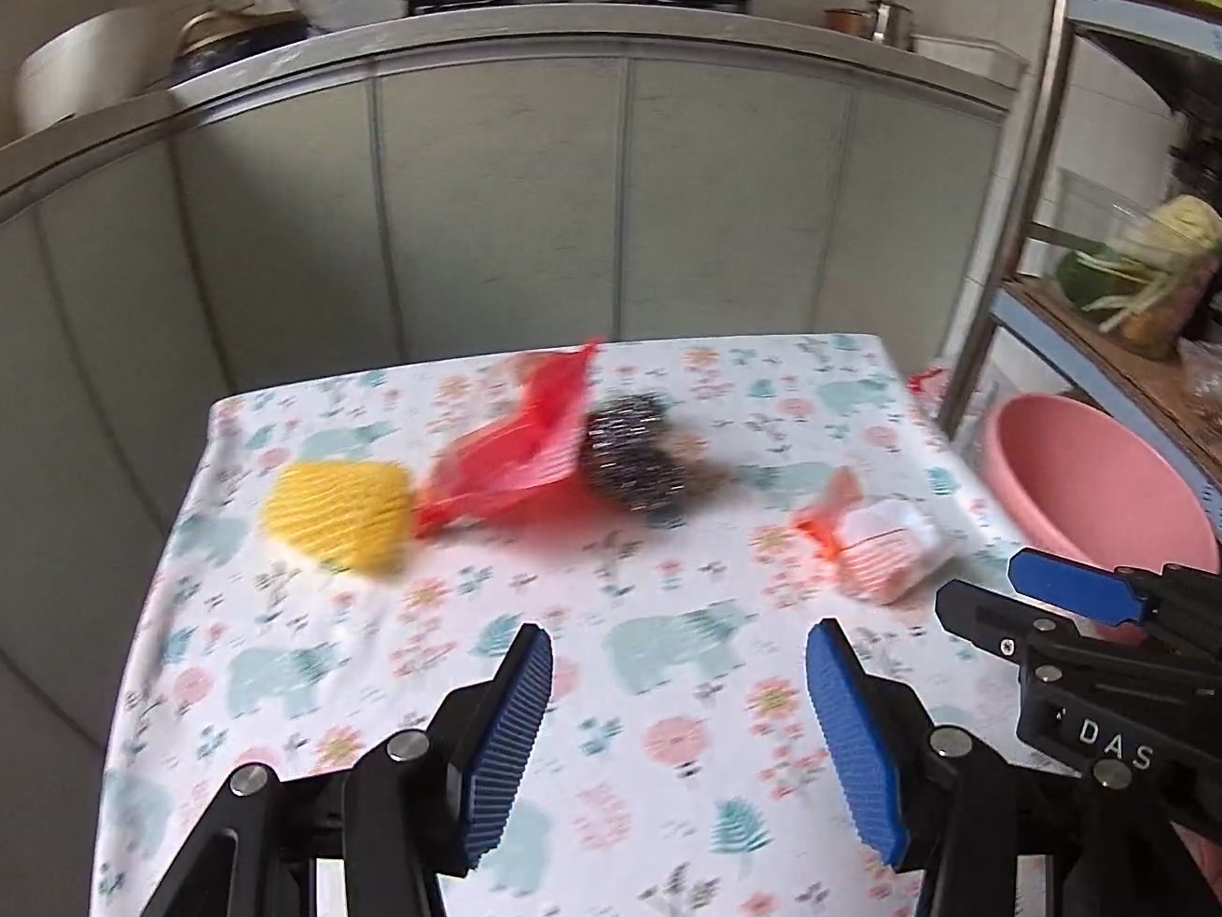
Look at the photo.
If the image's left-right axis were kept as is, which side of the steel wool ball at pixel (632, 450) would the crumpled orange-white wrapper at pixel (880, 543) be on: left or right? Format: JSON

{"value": "right"}

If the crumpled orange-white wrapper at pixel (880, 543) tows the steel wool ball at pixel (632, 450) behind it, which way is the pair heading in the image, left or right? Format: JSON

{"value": "right"}

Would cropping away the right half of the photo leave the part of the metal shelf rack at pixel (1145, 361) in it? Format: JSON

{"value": "no"}

